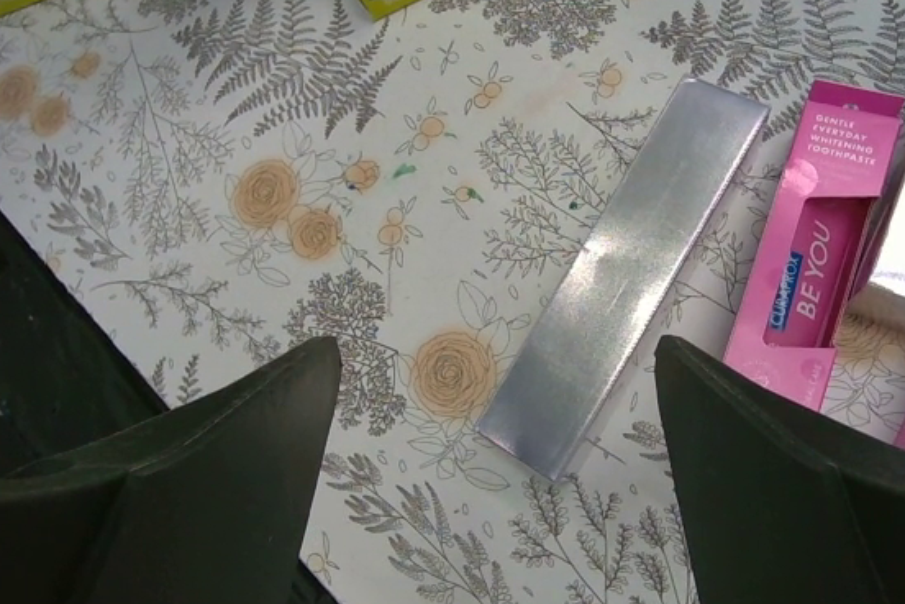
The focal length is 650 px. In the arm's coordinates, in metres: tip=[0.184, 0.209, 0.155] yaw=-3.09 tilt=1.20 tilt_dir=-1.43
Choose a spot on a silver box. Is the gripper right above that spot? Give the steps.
Silver box: pixel (563, 375)
Going straight down, the gripper lands at: (559, 399)
Error right in the image ≈ 0.001 m
Error up in the image ≈ 0.009 m
Image right, in the arm's axes = (cos(yaw), sin(yaw)) = (cos(-3.09), sin(-3.09)) = (-0.999, -0.052)
Image up, in the arm's axes = (-sin(yaw), cos(yaw)) = (0.052, -0.999)
Move = error right · image right + error up · image up = 0.001 · (-0.999, -0.052) + 0.009 · (0.052, -0.999) = (-0.001, -0.009) m
Goal = tip + move = (0.184, 0.209) + (-0.001, -0.009) = (0.183, 0.200) m
Length of the move = √((-0.001)² + (-0.009)²) = 0.009 m
Lined up (within 0.02 m)? 0.009 < 0.02, so yes
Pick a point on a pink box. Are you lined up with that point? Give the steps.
Pink box: pixel (797, 292)
Going straight down, the gripper lands at: (559, 399)
Error right in the image ≈ 0.090 m
Error up in the image ≈ 0.038 m
Image right, in the arm's axes = (cos(yaw), sin(yaw)) = (cos(-3.09), sin(-3.09)) = (-0.999, -0.052)
Image up, in the arm's axes = (-sin(yaw), cos(yaw)) = (0.052, -0.999)
Move = error right · image right + error up · image up = 0.090 · (-0.999, -0.052) + 0.038 · (0.052, -0.999) = (-0.088, -0.043) m
Goal = tip + move = (0.184, 0.209) + (-0.088, -0.043) = (0.096, 0.166) m
Length of the move = √((-0.088)² + (-0.043)²) = 0.098 m
Lined up (within 0.02 m)? 0.098 ≥ 0.02, so no
